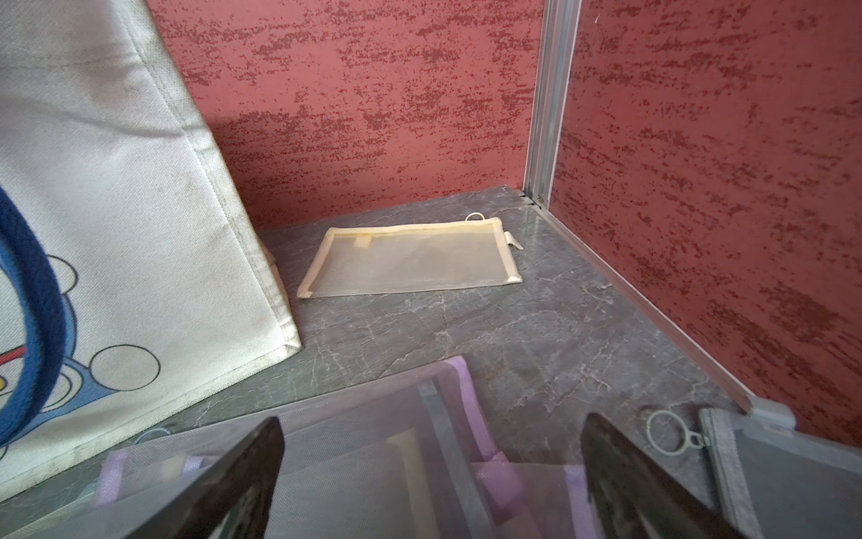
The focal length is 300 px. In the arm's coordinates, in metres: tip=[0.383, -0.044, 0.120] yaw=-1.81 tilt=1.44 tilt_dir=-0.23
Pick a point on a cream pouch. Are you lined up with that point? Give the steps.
Cream pouch: at (410, 258)
Where the gripper would land if lowered straight down: below the picture
Gap right in the picture: about -0.030 m
Gap up in the picture: about 0.240 m
Picture right, in the arm's axes = (cos(yaw), sin(yaw)) = (cos(-1.81), sin(-1.81)) = (-0.237, -0.972)
Picture up, in the arm's axes = (-sin(yaw), cos(yaw)) = (0.972, -0.237)
Move = gap right * picture right + gap up * picture up = -0.030 * (-0.237, -0.972) + 0.240 * (0.972, -0.237) = (0.240, -0.028) m
Target = tip + move = (0.383, -0.044) + (0.240, -0.028) = (0.623, -0.072) m
Length of the move = sqrt(0.240^2 + (-0.028)^2) = 0.242 m
Lined up (within 0.02 m)? 0.242 >= 0.02, so no
